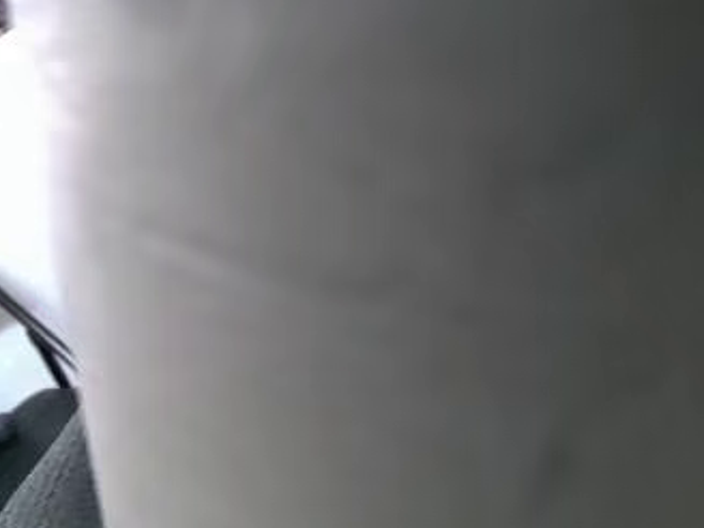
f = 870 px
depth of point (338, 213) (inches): 2.0
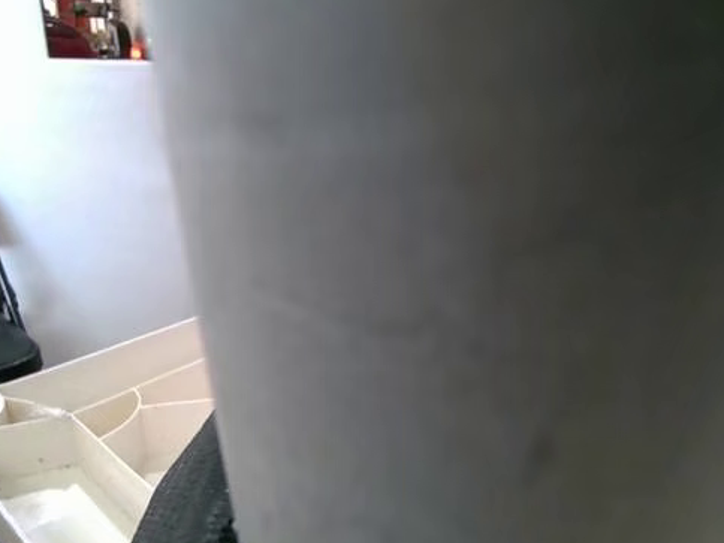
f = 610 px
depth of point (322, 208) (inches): 1.9
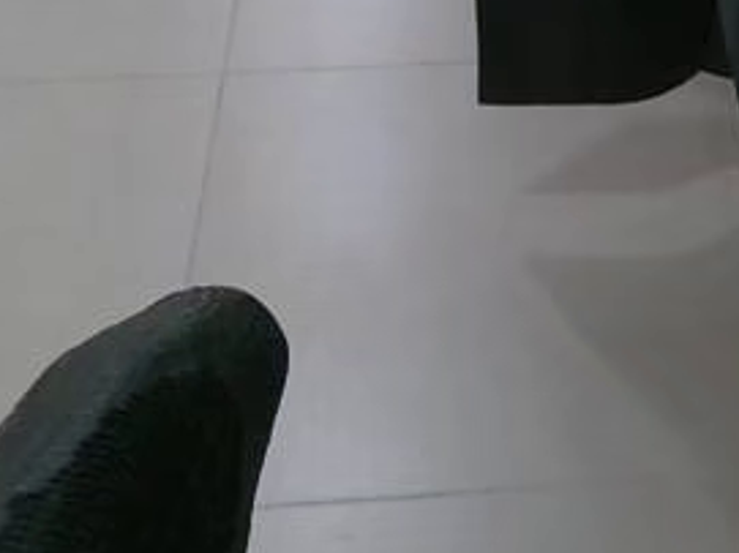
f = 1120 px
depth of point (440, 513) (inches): 35.4
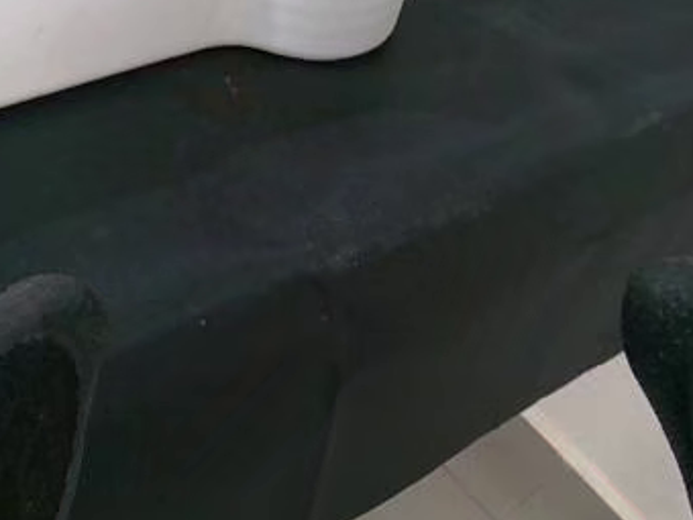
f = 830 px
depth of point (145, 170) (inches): 7.6
